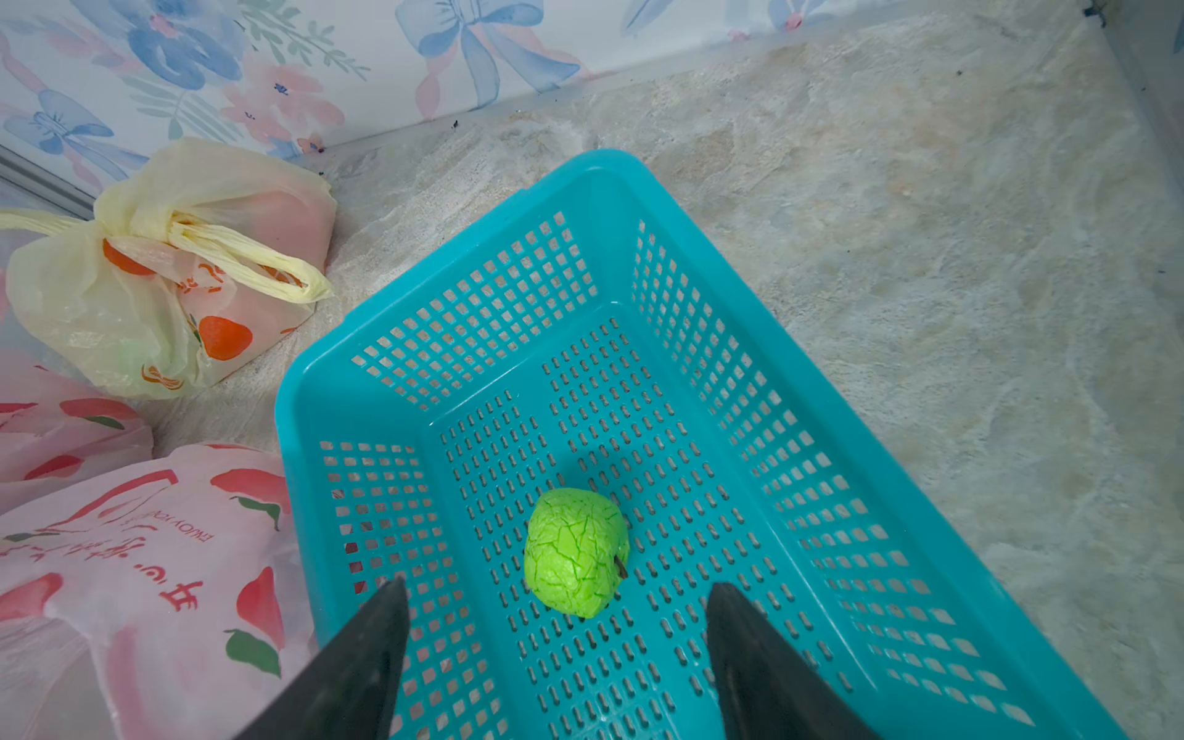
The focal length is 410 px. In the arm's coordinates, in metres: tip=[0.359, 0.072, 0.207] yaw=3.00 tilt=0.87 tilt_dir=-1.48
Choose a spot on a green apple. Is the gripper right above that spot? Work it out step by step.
Green apple: pixel (574, 550)
Going straight down, the gripper lands at: (651, 566)
Offset right in the image ≈ -0.036 m
Offset up in the image ≈ 0.009 m
Image right, in the arm's axes = (cos(yaw), sin(yaw)) = (cos(3.00), sin(3.00)) = (-0.990, 0.141)
Image up, in the arm's axes = (-sin(yaw), cos(yaw)) = (-0.141, -0.990)
Move = offset right · image right + offset up · image up = -0.036 · (-0.990, 0.141) + 0.009 · (-0.141, -0.990) = (0.034, -0.014) m
Target = tip + move = (0.359, 0.072) + (0.034, -0.014) = (0.393, 0.058) m
Length of the move = √(0.034² + (-0.014)²) = 0.037 m
Lined up (within 0.02 m)? 0.037 ≥ 0.02, so no
